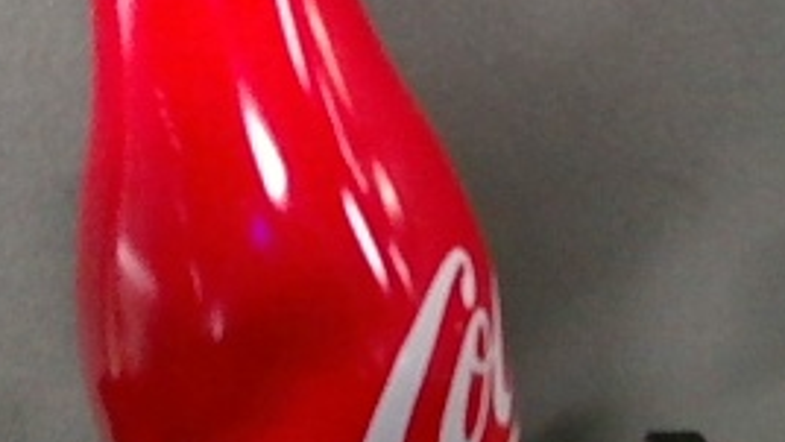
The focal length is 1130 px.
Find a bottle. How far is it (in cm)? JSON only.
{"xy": [288, 297], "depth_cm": 11.0}
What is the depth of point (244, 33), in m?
0.110
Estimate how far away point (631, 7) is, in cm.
15.7
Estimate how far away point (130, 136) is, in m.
0.114
